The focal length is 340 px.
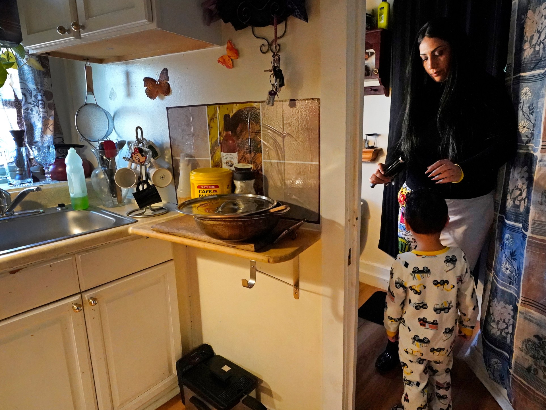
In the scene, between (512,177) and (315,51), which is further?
(512,177)

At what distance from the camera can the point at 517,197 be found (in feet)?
4.19

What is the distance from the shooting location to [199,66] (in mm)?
1347

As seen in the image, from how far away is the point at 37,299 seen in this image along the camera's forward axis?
1124 millimetres

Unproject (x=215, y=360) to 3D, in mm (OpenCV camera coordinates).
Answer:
(-251, 690, 1538)

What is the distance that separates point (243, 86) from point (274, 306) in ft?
2.74

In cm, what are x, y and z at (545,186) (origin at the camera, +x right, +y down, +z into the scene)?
(96, -7, 113)

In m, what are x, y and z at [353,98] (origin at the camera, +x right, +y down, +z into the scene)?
(0.25, -0.32, 1.02)

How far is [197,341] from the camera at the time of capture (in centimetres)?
165

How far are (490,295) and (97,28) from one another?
188cm

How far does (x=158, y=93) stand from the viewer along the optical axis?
1.50 m

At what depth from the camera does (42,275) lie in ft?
3.68

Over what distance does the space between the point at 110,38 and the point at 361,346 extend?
185cm

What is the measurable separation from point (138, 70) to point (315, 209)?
1.03 m

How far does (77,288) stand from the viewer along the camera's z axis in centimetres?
120

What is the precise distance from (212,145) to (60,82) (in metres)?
1.08

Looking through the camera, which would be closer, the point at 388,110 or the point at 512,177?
the point at 512,177

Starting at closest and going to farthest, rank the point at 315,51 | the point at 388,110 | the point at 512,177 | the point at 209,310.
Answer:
the point at 315,51
the point at 512,177
the point at 209,310
the point at 388,110

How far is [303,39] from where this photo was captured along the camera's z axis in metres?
1.07

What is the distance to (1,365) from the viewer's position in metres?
1.08

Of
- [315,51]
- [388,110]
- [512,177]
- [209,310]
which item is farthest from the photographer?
[388,110]

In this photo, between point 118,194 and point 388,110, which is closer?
point 118,194

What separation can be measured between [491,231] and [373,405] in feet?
3.16
